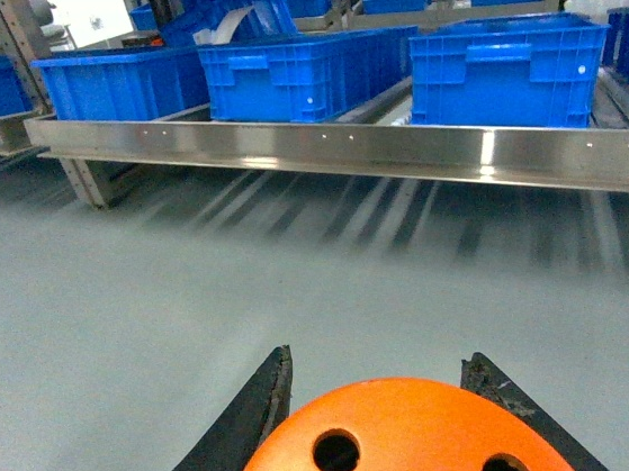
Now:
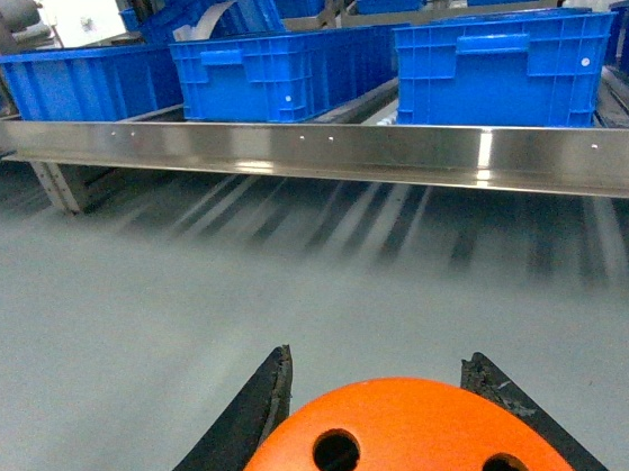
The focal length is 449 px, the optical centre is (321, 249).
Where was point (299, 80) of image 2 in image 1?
[320, 83]
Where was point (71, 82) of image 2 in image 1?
[106, 85]
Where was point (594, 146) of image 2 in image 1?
[589, 145]
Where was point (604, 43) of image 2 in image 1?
[599, 52]
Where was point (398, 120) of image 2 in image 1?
[412, 121]
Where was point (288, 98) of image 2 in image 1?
[310, 100]
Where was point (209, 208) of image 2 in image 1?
[228, 202]
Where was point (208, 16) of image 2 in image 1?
[229, 21]
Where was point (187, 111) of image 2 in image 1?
[213, 112]
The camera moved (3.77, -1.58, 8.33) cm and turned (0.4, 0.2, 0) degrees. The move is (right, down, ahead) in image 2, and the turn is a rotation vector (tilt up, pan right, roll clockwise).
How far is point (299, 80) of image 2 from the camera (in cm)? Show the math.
Match in image 1: (320, 83)
Lens distortion: small
Without the rotation = (320, 83) rotated by (-0.4, -0.2, 0) degrees = (318, 87)
Parallax in x = 318 - 299 = 19 px
Pixels from centre = 318 - 321 = -3 px
Depth = (focal length * move right - pixels from centre * move ahead) / parallax = (449 * 3.77 - (-3) * 8.33) / 19 = (1692.73 - (-24.99)) / 19 = 1717.72 / 19 = 90.4 cm
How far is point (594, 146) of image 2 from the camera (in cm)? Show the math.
Match in image 1: (589, 145)
Lens distortion: small
Without the rotation = (589, 145) rotated by (-0.4, -0.2, 0) degrees = (586, 149)
Parallax in x = 586 - 594 = -8 px, too small to triangulate
Estimated depth ~ 67.1 cm
